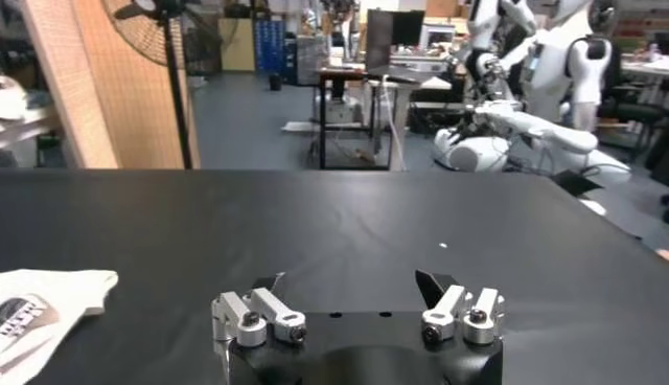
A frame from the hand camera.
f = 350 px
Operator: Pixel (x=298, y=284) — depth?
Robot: Somewhere near 33.5 cm.
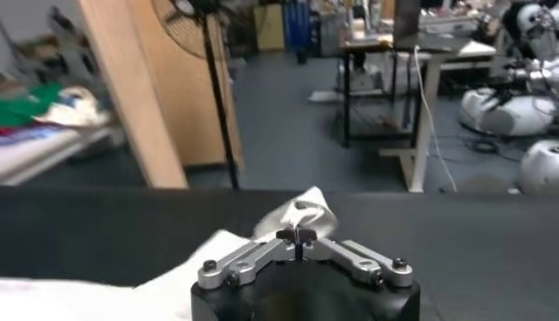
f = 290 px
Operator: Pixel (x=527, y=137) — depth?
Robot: Somewhere near 206.4 cm.
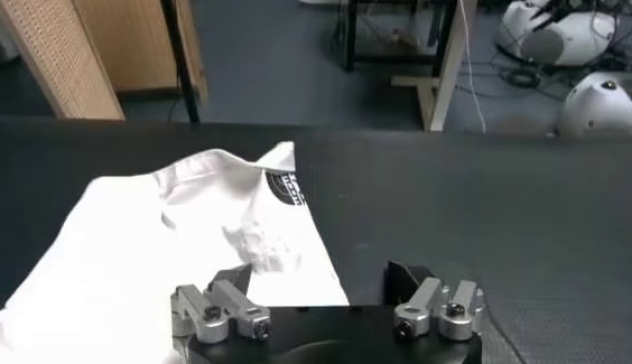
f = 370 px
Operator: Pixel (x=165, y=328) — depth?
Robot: Somewhere near 19.4 cm.
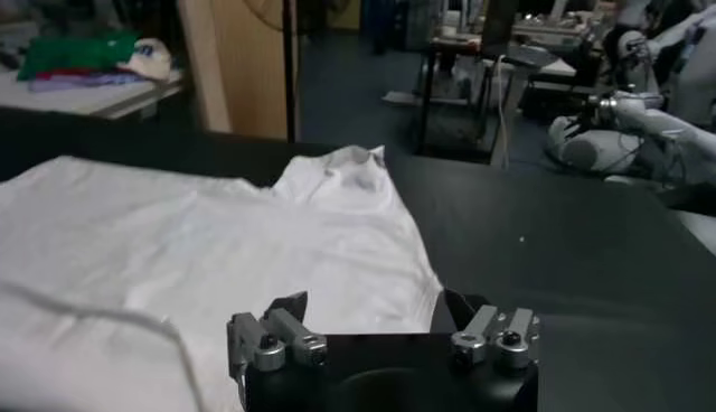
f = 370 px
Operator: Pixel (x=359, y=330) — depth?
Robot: Somewhere near 34.9 cm.
